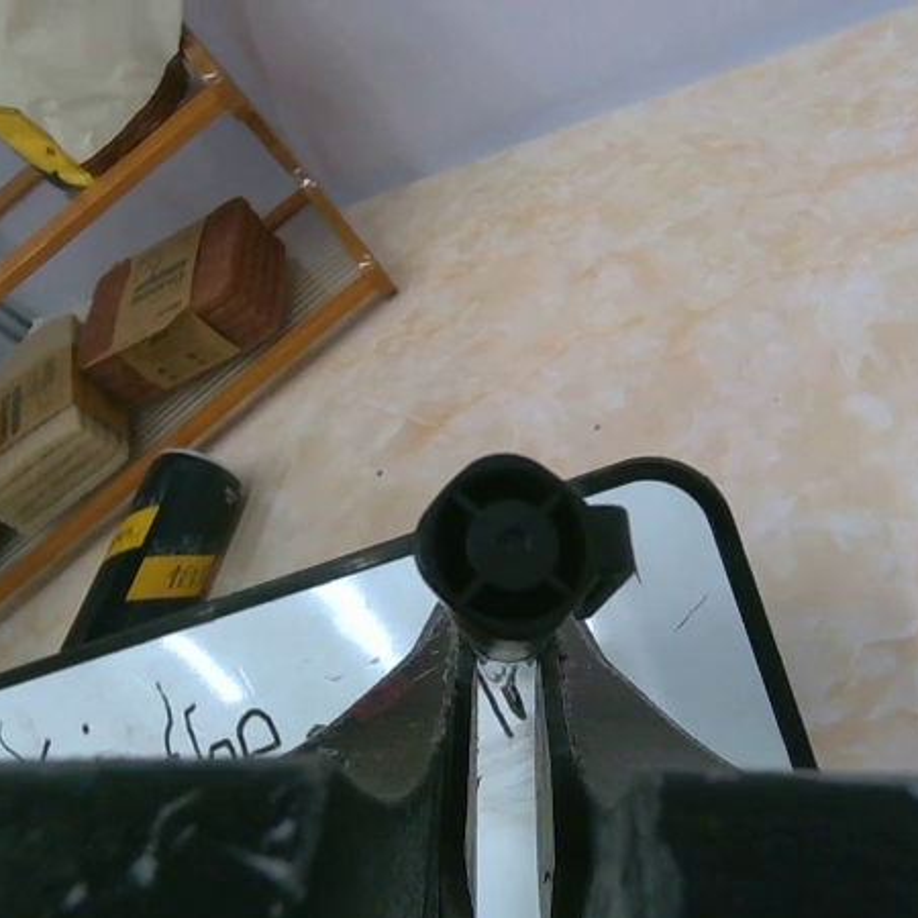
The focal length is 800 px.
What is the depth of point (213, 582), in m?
0.49
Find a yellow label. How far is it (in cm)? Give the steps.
Position in the image: (172, 576)
Edges: (134, 579), (211, 574)
Size in the image = √((211 - 134)² + (579 - 574)²) = 77 px
Actual size ≈ 4.4 cm
Depth = focal length × actual size / size in the image = 800 × 4.4 / 77 = 45.7 cm
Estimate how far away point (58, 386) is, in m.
0.56
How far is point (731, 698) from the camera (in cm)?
20.3
